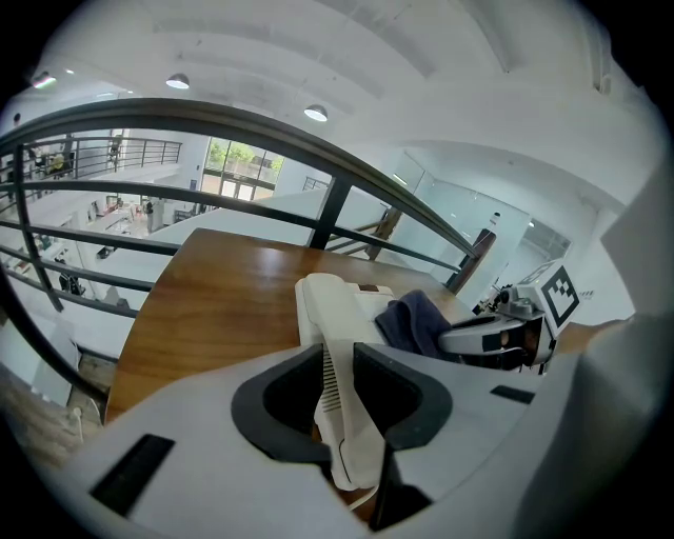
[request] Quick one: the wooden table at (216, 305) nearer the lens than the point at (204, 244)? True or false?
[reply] true
